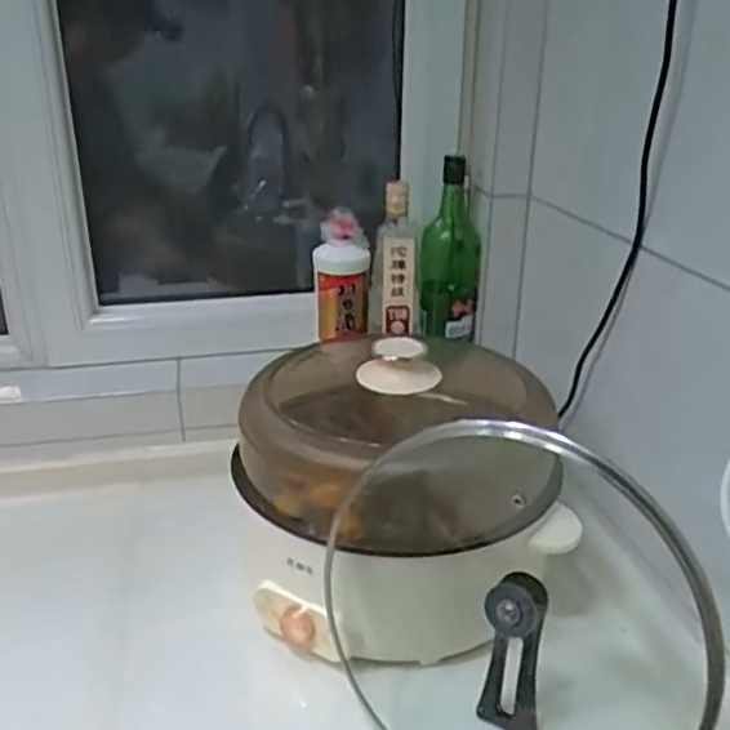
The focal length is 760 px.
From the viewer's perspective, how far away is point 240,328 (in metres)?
1.080

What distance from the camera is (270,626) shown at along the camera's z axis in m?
0.770

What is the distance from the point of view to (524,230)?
101.3 centimetres

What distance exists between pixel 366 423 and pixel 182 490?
277 mm

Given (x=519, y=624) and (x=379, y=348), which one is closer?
(x=519, y=624)

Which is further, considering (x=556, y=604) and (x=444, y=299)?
(x=444, y=299)

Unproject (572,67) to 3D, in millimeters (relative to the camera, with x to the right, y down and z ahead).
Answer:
(250, -359, 920)

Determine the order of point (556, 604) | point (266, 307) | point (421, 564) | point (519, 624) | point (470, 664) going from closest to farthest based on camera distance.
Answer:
point (519, 624) < point (421, 564) < point (470, 664) < point (556, 604) < point (266, 307)

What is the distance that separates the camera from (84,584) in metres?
0.912

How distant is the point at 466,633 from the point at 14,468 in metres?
0.616

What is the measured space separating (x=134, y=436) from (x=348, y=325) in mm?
324

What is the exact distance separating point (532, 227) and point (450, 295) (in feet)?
0.584

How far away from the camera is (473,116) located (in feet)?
3.393

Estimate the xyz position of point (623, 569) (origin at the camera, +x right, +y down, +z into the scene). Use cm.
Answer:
(26.5, 21.0, 78.1)

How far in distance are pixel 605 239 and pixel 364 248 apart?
31.6 centimetres

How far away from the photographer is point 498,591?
2.000 ft

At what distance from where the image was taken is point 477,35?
1.002m

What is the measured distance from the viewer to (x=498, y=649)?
25.59 inches

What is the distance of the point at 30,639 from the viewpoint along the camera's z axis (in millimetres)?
851

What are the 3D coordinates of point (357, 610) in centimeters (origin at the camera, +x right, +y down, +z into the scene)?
(-0.7, 22.7, 70.4)

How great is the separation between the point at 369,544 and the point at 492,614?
0.137 m

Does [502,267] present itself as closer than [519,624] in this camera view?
No

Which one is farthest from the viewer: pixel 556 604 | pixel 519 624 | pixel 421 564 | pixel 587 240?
pixel 587 240
